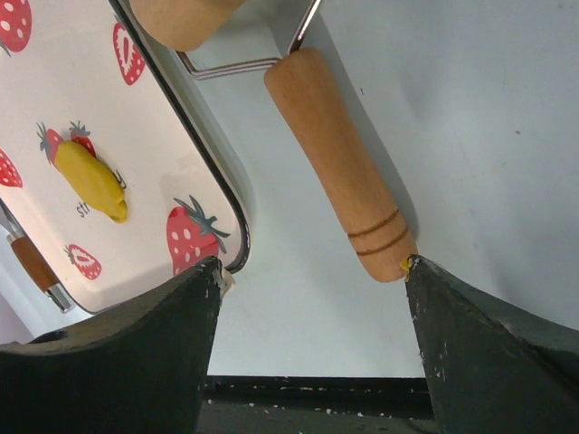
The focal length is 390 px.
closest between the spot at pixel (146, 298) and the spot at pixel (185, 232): The spot at pixel (146, 298)
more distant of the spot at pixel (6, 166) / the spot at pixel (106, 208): The spot at pixel (6, 166)
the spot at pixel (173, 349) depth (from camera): 100 mm
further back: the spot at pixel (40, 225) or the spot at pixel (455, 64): The spot at pixel (40, 225)
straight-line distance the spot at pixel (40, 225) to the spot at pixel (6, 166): 72 mm
